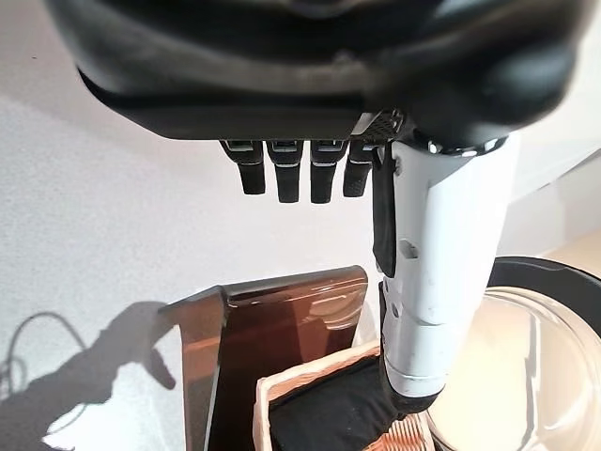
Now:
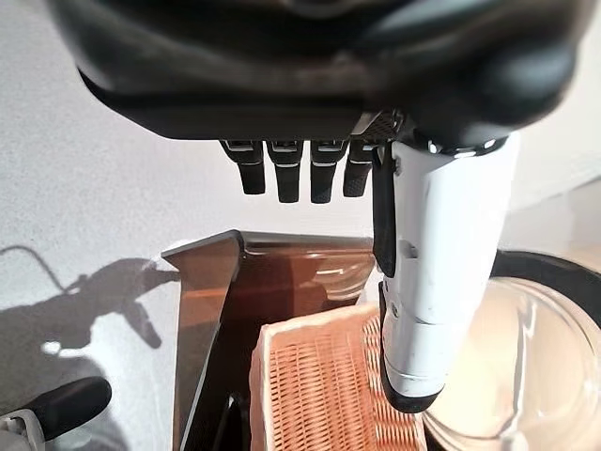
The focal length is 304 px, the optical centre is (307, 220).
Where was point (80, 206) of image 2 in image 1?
[74, 274]
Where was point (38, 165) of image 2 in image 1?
[30, 241]
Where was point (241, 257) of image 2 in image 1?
[227, 311]
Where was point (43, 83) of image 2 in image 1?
[29, 160]
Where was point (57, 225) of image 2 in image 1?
[53, 298]
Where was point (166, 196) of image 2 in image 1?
[159, 251]
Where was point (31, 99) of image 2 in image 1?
[18, 177]
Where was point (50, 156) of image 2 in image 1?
[40, 230]
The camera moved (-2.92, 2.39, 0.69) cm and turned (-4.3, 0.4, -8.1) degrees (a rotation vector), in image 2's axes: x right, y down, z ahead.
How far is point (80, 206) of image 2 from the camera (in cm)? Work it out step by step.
In image 1: (74, 274)
Lens distortion: small
With the camera's turn undone = (74, 274) rotated by (4.3, -0.4, 8.1) degrees = (68, 218)
Shift in x = 68 - 80 = -12 px
Pixels from centre = 68 - 307 = -239 px
Depth = (focal length * move right - pixels from centre * move ahead) / shift = (304 * (-2.92) - (-239) * 0.69) / (-12) = (-887.68 - (-164.91)) / (-12) = -722.77 / (-12) = 60.2 cm
